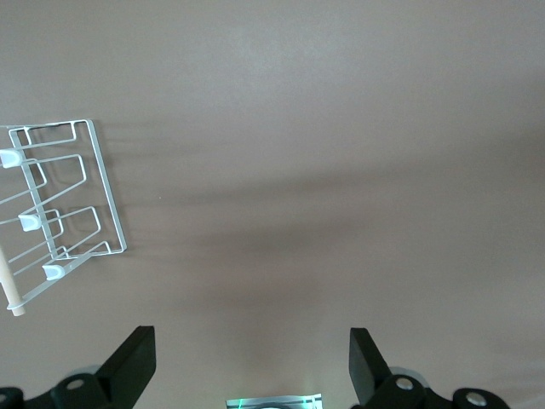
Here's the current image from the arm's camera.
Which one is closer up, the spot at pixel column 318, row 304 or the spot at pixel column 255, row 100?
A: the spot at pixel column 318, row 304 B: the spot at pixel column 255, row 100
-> B
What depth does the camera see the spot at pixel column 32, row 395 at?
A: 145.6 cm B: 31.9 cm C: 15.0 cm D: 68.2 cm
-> D
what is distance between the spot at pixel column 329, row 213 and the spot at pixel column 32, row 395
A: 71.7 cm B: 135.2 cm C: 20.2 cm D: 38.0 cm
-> A
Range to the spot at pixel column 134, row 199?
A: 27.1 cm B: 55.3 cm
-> B
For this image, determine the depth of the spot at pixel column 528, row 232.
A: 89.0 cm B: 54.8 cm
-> B
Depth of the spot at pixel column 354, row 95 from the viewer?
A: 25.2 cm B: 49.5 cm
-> B
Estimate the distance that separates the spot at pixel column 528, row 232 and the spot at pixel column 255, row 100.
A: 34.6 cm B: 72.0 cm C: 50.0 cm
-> C
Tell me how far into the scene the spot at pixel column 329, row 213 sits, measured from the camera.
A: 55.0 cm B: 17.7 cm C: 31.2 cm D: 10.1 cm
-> A
